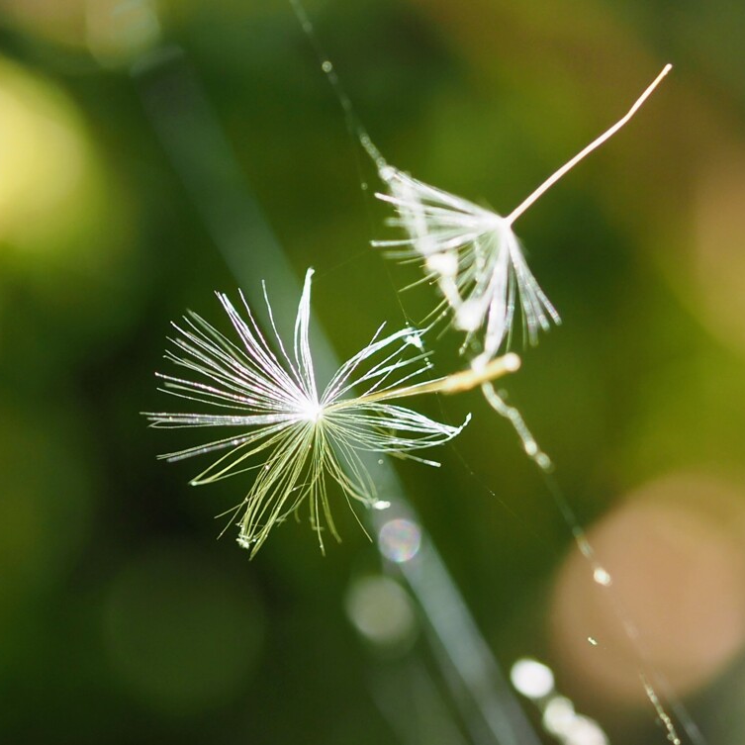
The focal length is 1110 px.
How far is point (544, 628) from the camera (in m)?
0.069
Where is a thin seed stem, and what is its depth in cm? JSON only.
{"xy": [450, 380], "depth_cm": 3.6}
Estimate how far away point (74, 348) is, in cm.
7.0
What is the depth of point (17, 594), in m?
0.068
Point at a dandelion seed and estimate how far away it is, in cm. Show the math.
Position in the image: (301, 413)
Endpoints: (148, 413), (465, 421)
Size in the image = √((465 - 148)² + (421 - 413)²) = 317 px
True size ≈ 1.4 cm
Depth = focal length × true size / size in the image = 1110 × 1.4 / 317 = 4.9 cm
